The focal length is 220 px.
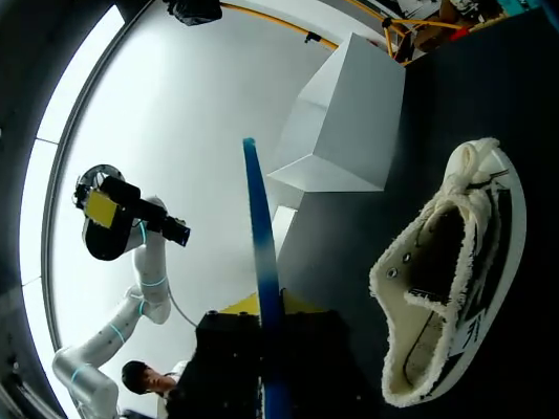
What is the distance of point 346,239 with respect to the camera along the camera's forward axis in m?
0.40

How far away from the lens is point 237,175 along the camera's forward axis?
148.1 centimetres

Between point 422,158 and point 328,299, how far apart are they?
0.29 m

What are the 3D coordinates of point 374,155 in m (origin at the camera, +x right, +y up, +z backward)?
(0.155, 0.088, -0.329)

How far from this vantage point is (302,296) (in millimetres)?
475

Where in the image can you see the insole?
[260,267]

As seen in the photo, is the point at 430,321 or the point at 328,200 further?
the point at 328,200

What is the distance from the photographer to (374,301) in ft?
0.88

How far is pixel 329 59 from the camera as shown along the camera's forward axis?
0.43 m

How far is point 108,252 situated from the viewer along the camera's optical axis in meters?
0.23

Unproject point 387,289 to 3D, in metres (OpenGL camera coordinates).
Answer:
(0.090, -0.066, -0.159)

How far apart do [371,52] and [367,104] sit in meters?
0.13

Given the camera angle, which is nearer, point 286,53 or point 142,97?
point 142,97

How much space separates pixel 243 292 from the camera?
5.089 ft

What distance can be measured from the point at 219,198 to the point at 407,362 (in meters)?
1.44

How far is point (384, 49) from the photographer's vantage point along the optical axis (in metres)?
1.55

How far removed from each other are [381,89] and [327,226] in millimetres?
312

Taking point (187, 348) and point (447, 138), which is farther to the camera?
point (187, 348)
